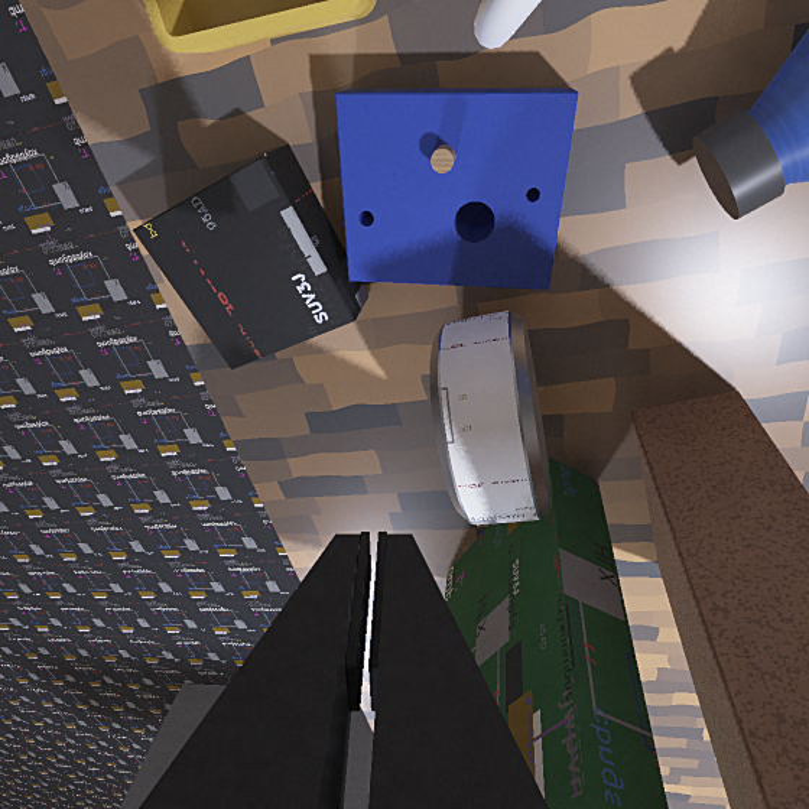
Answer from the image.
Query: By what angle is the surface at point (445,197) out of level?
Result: 0°
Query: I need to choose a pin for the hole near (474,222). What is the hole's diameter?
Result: 15 mm
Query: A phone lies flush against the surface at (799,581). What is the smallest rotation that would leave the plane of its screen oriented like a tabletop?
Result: 90°
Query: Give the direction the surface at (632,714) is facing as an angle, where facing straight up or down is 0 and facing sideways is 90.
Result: 90°
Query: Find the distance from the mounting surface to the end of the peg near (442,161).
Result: 8 mm
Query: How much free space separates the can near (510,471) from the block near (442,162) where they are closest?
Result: 8 mm
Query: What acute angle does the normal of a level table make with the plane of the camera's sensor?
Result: 55°
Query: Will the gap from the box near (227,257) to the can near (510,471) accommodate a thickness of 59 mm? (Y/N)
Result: N
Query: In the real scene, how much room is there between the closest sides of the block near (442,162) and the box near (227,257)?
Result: 4 mm
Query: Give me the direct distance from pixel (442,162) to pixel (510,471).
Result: 107 mm
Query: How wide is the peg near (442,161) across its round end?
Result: 8 mm
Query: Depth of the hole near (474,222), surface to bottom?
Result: 20 mm
